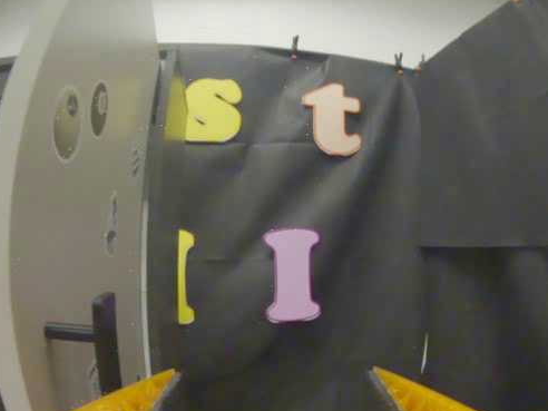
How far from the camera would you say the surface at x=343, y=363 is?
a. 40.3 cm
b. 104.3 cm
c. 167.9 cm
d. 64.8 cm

b

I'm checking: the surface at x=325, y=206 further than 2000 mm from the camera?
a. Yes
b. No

b

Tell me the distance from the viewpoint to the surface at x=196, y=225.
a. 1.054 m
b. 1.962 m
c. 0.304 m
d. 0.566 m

a

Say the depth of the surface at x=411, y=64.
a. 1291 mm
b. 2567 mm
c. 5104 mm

a

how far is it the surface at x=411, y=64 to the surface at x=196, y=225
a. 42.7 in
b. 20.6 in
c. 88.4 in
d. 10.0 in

a

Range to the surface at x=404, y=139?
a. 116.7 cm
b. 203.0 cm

a

